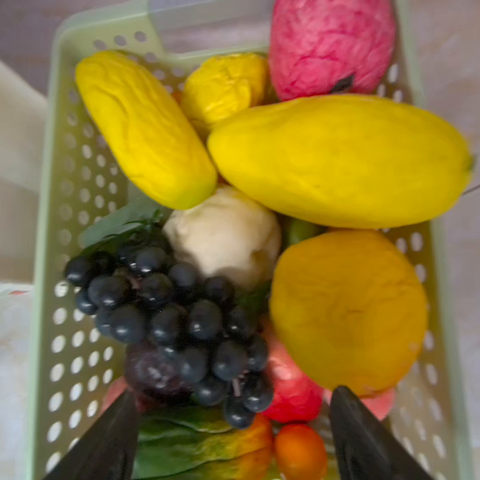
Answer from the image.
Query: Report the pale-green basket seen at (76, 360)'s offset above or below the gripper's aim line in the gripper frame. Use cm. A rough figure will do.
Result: down 6 cm
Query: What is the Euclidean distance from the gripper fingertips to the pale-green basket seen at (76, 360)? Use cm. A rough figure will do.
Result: 13 cm
